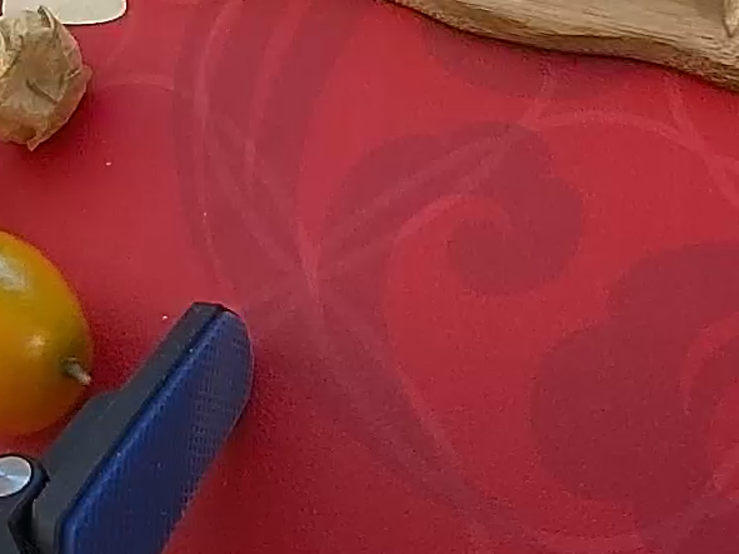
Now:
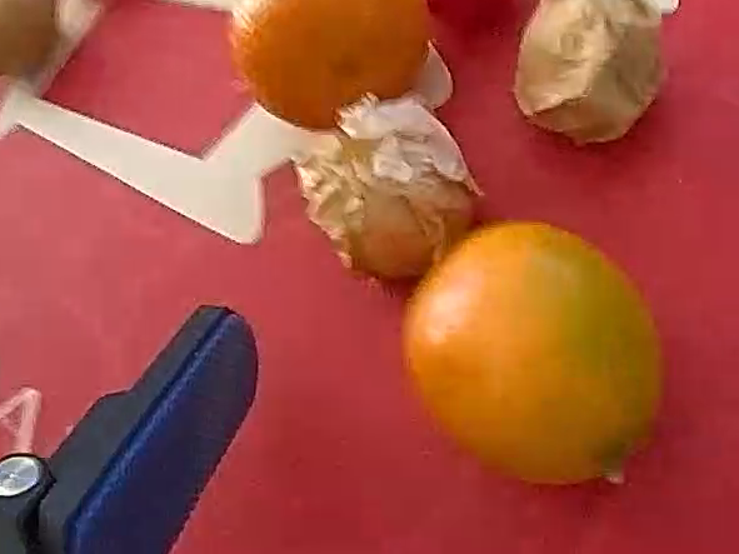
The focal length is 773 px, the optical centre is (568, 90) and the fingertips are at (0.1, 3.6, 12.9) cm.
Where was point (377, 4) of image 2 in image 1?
out of view
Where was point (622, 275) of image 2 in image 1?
[31, 249]
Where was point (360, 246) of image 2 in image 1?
out of view
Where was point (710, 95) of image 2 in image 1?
[139, 81]
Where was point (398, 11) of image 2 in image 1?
out of view
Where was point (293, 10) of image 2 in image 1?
out of view
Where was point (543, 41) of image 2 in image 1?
out of view
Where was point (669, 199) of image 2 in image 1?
[97, 178]
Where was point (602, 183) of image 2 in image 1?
[50, 177]
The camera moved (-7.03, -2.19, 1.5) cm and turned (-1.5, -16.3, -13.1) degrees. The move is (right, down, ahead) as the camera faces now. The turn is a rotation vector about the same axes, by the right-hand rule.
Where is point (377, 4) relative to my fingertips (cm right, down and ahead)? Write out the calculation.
Match in image 1: out of view, so can't triangulate
Estimated depth ≈ 12.9 cm
Right of the camera = (x - centre x) * depth / focal length = (377 - 568) * 12.9 / 773 = -3.2 cm
Down from the camera = (y - centre y) * depth / focal length = (4 - 90) * 12.9 / 773 = -1.4 cm
From the fingertips = (right, down, depth) - fingertips = (-3.2, -1.4, 12.9) - (0.1, 3.6, 12.9) = (-3.3, -5.0, 0.0) cm
Is that point where the fingertips would close? no
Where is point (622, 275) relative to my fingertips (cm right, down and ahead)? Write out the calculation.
Match in image 1: (31, 249)
Lens distortion: too large to triangulate
Estimated depth ≈ 10.3 cm
Right of the camera = (x - centre x) * depth / focal length = (622 - 568) * 10.3 / 773 = 0.7 cm
Down from the camera = (y - centre y) * depth / focal length = (275 - 90) * 10.3 / 773 = 2.5 cm
From the fingertips = (right, down, depth) - fingertips = (0.7, 2.5, 10.3) - (0.1, 3.6, 12.9) = (0.6, -1.1, -2.6) cm
Is that point where the fingertips would close? maybe
